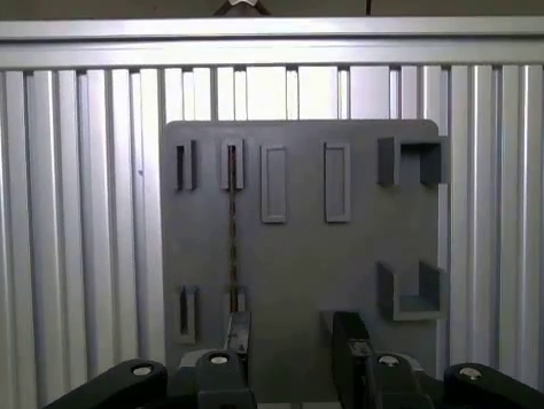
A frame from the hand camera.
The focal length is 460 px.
Operator: What is the depth value of pixel (443,401)? Give it in cm.
Robot: 11.6
Operator: Is the distance from the camera to pixel (487,122) greater than the distance to pixel (343,380)?
Robot: Yes
Operator: How far away does pixel (518,329) sit from the point where this was shot? Give it in cm.
Robot: 36.7
Operator: how far between pixel (518,329) and pixel (443,401)
Give it in cm.
Robot: 29.8
